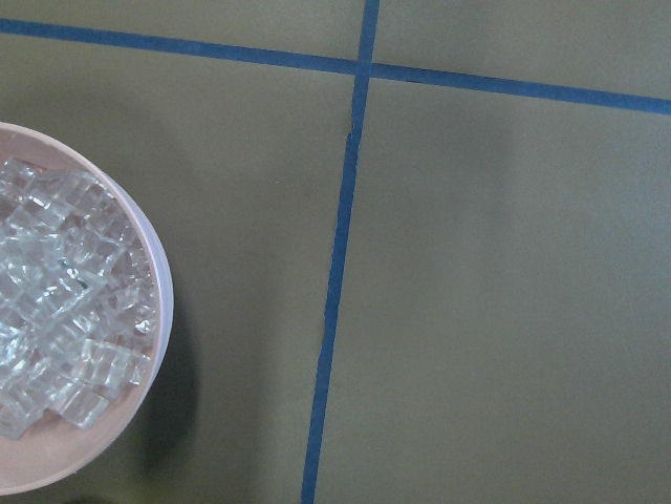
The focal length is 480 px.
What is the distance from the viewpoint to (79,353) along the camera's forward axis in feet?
0.96

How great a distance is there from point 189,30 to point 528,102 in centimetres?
24.5

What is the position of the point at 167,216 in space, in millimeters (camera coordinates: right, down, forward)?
(-122, -24, 349)

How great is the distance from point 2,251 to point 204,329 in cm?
13.4

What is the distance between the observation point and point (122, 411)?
284mm

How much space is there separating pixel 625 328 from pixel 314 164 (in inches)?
9.92

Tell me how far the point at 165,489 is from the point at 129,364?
12.2 cm

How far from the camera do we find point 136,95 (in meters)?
0.35

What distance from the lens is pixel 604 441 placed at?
351 mm

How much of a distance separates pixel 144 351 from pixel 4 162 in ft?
0.47

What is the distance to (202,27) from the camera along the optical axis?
1.125 feet

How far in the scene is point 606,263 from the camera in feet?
1.13

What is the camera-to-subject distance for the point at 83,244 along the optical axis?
29.5 cm

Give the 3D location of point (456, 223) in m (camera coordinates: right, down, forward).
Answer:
(0.085, -0.019, 0.346)

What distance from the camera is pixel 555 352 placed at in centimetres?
34.9

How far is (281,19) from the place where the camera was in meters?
0.34

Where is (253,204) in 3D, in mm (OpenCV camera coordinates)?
(-60, -33, 348)

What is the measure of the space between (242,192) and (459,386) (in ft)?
0.69
